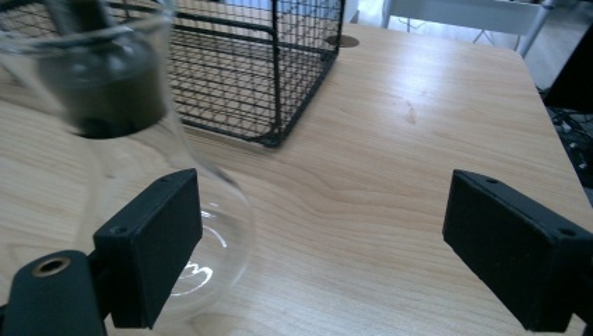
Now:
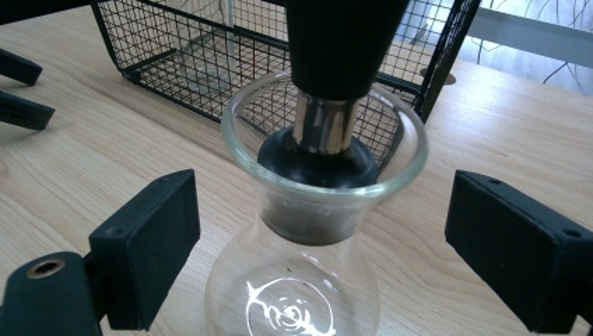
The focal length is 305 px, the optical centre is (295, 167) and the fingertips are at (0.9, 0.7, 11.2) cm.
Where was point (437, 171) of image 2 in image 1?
[336, 118]
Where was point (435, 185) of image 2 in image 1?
[334, 130]
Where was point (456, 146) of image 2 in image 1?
[355, 96]
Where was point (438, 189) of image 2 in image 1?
[336, 133]
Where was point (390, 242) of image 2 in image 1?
[286, 183]
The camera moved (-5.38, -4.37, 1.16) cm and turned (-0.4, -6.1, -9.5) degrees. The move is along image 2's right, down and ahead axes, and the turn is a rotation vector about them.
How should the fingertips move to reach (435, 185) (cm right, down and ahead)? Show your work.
In image 1: (334, 130)
Lens distortion: small
With the camera's turn undone = (334, 130) rotated by (0.4, 6.1, 9.5) degrees = (373, 137)
Shift in x = 373 - 435 = -62 px
Pixels from centre = 373 - 295 = 78 px
Depth = (focal length × move right - pixels from centre × move ahead) / shift = (305 × (-5.38) - 78 × 1.16) / (-62) = (-1640.9 - 90.48) / (-62) = -1731.38 / (-62) = 27.9 cm
Right of the camera = (x - centre x) × depth / focal length = (435 - 295) × 27.9 / 305 = 12.8 cm
Down from the camera = (y - centre y) × depth / focal length = (185 - 167) × 27.9 / 305 = 1.6 cm
From the fingertips = (right, down, depth) - fingertips = (12.8, 1.6, 27.9) - (0.9, 0.7, 11.2) = (11.9, 0.9, 16.7) cm
Is that point where the fingertips would close? no
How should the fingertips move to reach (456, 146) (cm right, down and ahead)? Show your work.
In image 1: (355, 96)
Lens distortion: small
With the camera's turn undone = (355, 96) rotated by (0.4, 6.1, 9.5) degrees = (401, 106)
Shift in x = 401 - 456 = -55 px
Pixels from centre = 401 - 295 = 106 px
Depth = (focal length × move right - pixels from centre × move ahead) / shift = (305 × (-5.38) - 106 × 1.16) / (-55) = (-1640.9 - 122.96) / (-55) = -1763.86 / (-55) = 32.1 cm
Right of the camera = (x - centre x) × depth / focal length = (456 - 295) × 32.1 / 305 = 16.9 cm
Down from the camera = (y - centre y) × depth / focal length = (146 - 167) × 32.1 / 305 = -2.2 cm
From the fingertips = (right, down, depth) - fingertips = (16.9, -2.2, 32.1) - (0.9, 0.7, 11.2) = (16.0, -2.9, 20.9) cm
Is that point where the fingertips would close? no
